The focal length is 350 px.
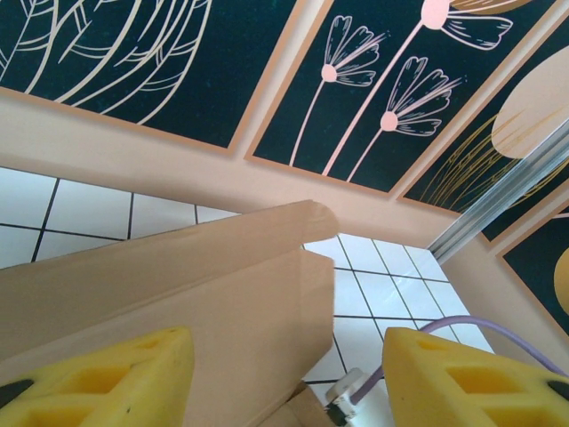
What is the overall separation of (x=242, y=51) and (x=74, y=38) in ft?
0.626

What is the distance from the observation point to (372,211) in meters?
0.741

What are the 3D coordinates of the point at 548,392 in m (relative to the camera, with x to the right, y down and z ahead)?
(0.046, 0.031, 0.061)

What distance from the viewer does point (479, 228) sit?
827 millimetres

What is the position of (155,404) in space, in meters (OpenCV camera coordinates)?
(-0.025, 0.037, 0.069)

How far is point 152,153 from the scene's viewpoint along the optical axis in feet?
1.696

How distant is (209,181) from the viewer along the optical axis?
578mm

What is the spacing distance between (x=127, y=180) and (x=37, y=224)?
0.141 meters

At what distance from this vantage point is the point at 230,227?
29.5 cm

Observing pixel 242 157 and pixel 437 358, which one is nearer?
pixel 437 358

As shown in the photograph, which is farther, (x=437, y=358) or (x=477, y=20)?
(x=477, y=20)

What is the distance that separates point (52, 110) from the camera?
43.9cm

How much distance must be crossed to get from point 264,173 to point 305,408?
0.357 m

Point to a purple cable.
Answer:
(470, 319)

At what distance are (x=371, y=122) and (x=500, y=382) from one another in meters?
0.549

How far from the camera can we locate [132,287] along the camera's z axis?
0.224 meters

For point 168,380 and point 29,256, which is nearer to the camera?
point 168,380

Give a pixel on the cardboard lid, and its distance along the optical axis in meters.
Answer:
(178, 302), 0.261 meters

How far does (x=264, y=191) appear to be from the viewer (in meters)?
0.627
